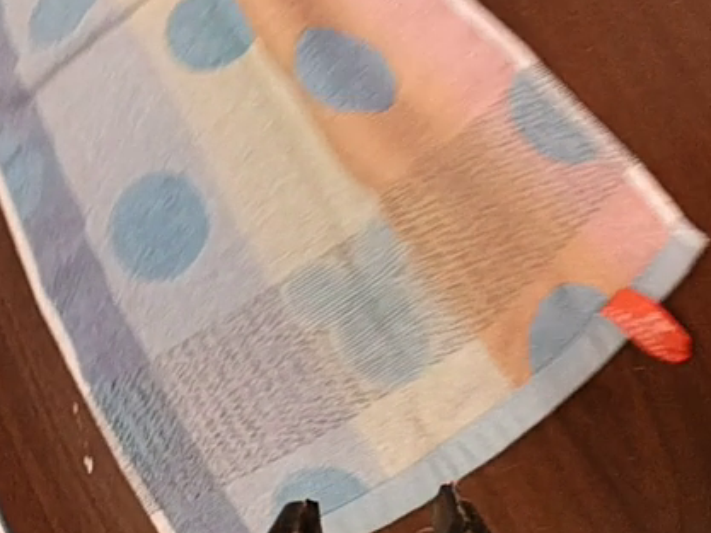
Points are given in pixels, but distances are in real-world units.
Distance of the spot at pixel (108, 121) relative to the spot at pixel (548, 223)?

I get 19.4 centimeters.

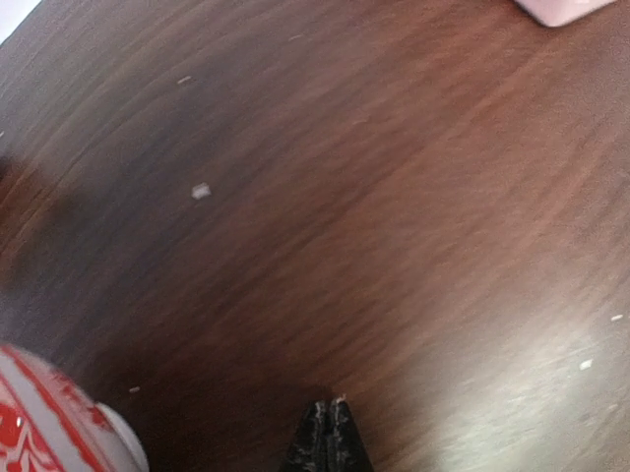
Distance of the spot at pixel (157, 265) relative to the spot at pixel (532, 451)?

I get 14.9 centimeters.

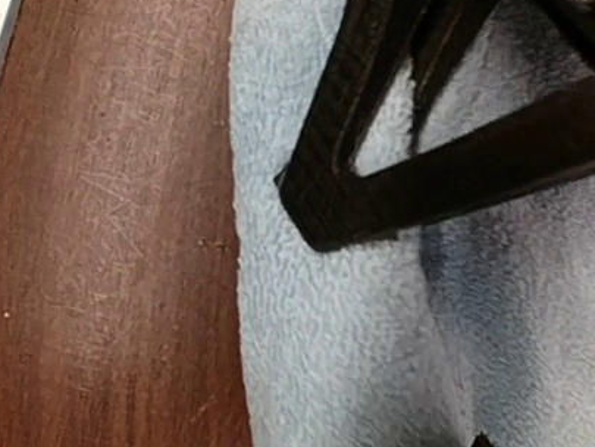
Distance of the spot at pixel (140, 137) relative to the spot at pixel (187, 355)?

I get 5.6 centimeters.

